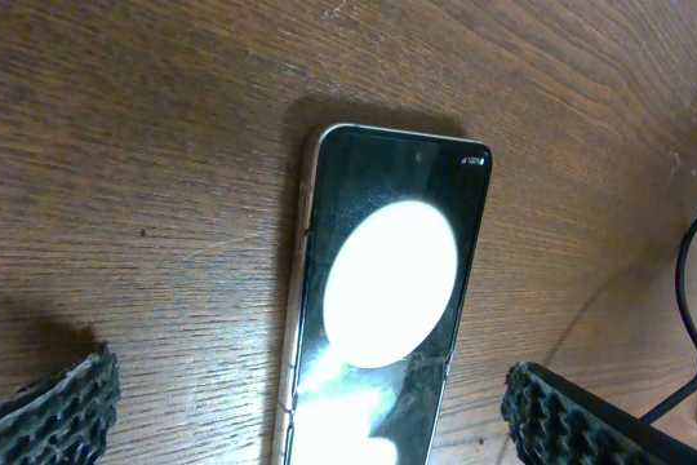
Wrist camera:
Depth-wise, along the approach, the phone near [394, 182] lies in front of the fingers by 1.8 in.
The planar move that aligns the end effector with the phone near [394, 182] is 0.9 in right and 1.2 in up.
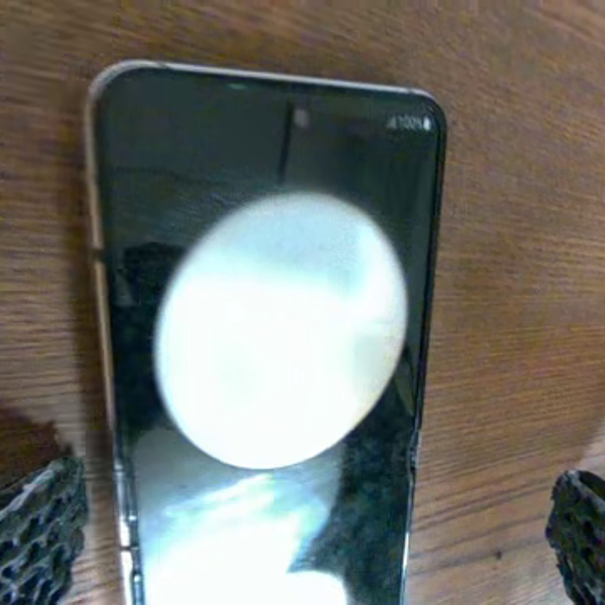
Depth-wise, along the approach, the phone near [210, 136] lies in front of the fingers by 0.9 in.
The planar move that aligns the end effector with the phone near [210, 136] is 0.7 in left and 2.3 in up.
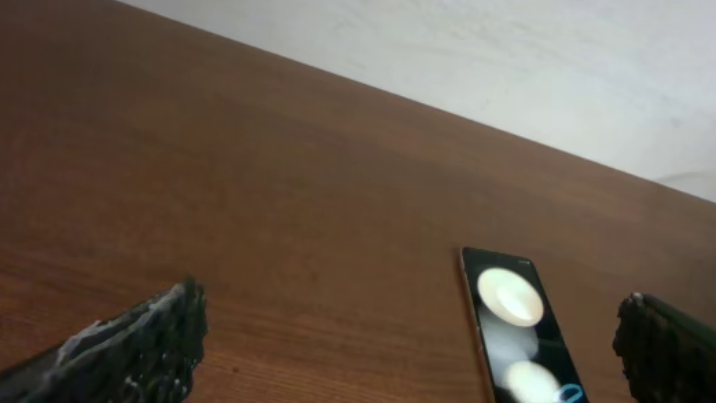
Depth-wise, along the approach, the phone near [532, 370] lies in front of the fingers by 5.3 in.
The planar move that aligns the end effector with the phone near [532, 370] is 3.0 in right and 7.5 in down.
